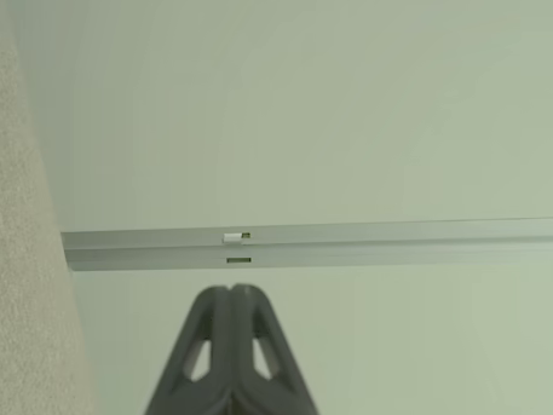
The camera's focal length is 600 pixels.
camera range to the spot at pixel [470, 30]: 66.3cm
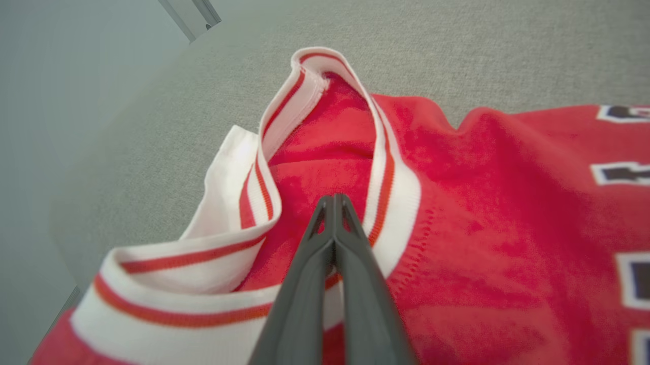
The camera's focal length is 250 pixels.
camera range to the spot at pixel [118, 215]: 23.0cm
